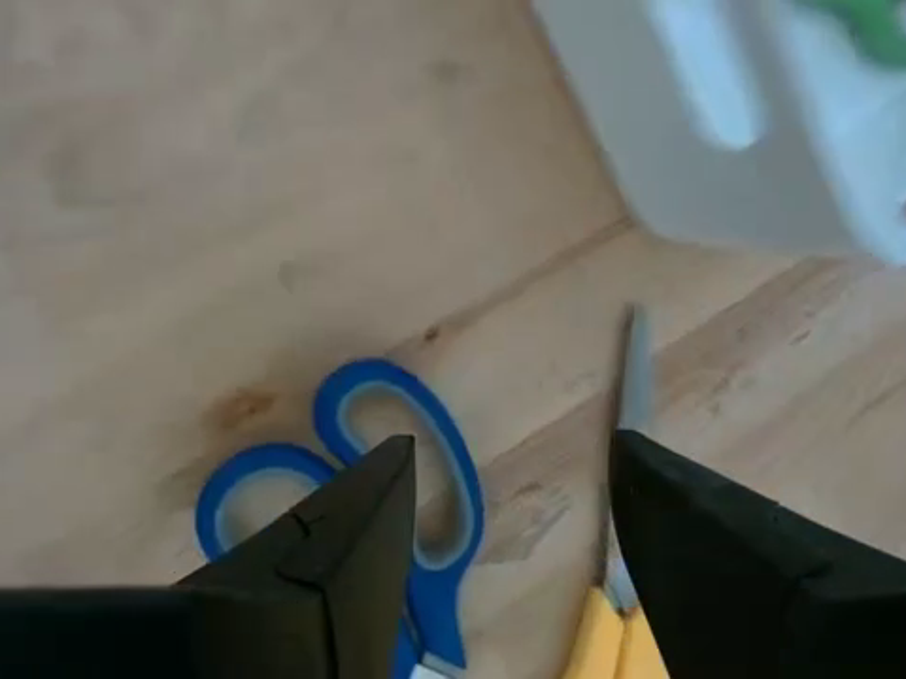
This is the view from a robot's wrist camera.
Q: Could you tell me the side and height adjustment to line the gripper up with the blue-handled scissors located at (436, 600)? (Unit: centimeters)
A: You'd go 1.5 centimeters left and 8.1 centimeters down.
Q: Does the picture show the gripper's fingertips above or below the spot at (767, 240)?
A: In the picture, the gripper's fingertips are below the spot at (767, 240).
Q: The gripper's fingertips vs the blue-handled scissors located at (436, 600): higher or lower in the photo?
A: In the photo, the gripper's fingertips appear higher than the blue-handled scissors located at (436, 600).
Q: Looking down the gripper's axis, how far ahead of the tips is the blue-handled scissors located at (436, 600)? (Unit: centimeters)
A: 5.1 centimeters more.
